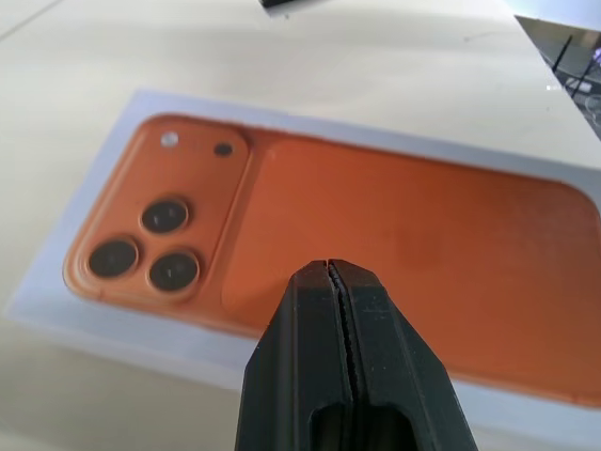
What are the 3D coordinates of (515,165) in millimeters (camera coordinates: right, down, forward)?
(71, -20, 142)

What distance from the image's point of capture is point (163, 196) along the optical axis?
122 mm

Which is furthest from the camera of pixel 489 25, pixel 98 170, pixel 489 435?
pixel 489 25

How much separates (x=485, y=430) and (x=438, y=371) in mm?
40

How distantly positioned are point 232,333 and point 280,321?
0.035 meters

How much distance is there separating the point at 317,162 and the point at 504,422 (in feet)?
0.277

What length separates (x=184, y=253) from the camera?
111 millimetres

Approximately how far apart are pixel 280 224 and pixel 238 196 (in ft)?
0.052

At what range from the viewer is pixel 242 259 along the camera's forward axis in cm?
11.1

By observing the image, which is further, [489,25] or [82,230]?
[489,25]

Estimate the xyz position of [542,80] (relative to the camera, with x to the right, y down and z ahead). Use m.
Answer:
(0.148, -0.088, 0.261)

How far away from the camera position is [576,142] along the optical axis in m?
0.220

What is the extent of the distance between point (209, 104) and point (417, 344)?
0.118 meters

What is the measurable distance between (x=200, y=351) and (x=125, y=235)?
40 millimetres

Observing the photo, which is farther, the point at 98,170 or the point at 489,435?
the point at 98,170

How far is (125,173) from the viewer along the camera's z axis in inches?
5.00

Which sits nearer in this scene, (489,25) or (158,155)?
(158,155)

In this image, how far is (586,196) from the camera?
0.441 ft

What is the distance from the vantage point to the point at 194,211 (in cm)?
11.9

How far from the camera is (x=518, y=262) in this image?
0.114 metres

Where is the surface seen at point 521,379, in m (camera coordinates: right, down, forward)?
(0.050, 0.035, 0.094)

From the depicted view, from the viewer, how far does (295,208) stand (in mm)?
122

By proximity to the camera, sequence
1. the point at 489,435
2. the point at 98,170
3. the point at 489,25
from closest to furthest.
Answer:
the point at 489,435 → the point at 98,170 → the point at 489,25
